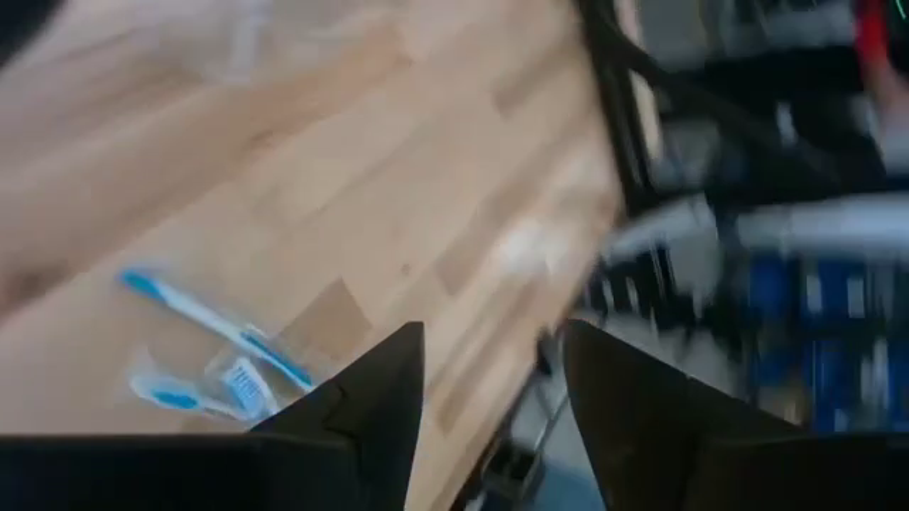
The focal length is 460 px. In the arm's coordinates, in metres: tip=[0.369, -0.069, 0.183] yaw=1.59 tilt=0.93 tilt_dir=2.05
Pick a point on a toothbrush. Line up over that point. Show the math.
Toothbrush: pixel (139, 281)
Where the gripper would land: (189, 302)
Offset right in the picture: about -0.022 m
Offset up in the picture: about 0.011 m
Picture right, in the arm's axes = (cos(yaw), sin(yaw)) = (cos(1.59), sin(1.59)) = (-0.019, 1.000)
Picture up, in the arm's axes = (-sin(yaw), cos(yaw)) = (-1.000, -0.019)
Move = offset right * picture right + offset up * picture up = -0.022 * (-0.019, 1.000) + 0.011 * (-1.000, -0.019) = (-0.011, -0.022) m
Target = tip + move = (0.369, -0.069) + (-0.011, -0.022) = (0.358, -0.091) m
Distance to move = sqrt((-0.011)^2 + (-0.022)^2) = 0.025 m
Lined up before moving (within 0.02 m)? 0.025 >= 0.02, so no
